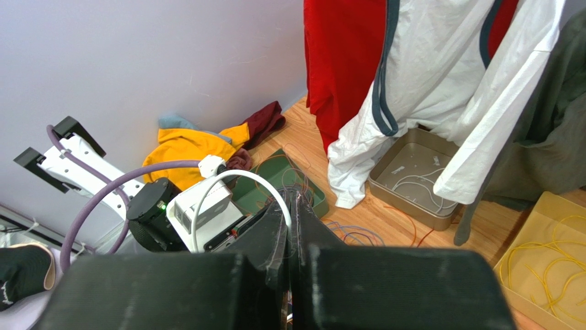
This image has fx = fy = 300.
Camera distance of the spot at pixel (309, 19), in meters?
0.515
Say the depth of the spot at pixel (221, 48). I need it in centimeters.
79.1
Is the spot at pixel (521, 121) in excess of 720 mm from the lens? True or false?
False.
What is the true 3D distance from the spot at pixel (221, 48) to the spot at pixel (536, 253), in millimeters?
825
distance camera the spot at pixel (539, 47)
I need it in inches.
10.9
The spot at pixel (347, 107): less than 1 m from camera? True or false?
True.
